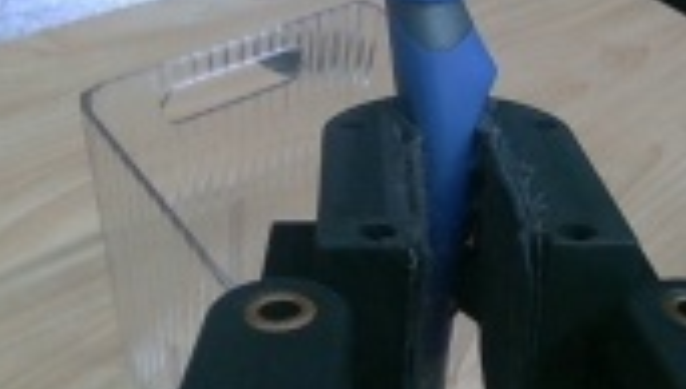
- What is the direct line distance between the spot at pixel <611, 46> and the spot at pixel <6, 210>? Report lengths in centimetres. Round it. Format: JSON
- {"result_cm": 36}
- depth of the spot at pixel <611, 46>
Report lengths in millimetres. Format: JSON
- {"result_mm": 528}
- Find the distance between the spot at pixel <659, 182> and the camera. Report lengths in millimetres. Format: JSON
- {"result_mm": 436}
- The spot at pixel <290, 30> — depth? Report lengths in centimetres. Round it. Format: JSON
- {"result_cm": 29}
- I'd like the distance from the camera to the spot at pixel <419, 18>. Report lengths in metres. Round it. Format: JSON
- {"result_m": 0.10}
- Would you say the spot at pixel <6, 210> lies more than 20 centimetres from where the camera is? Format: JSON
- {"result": true}
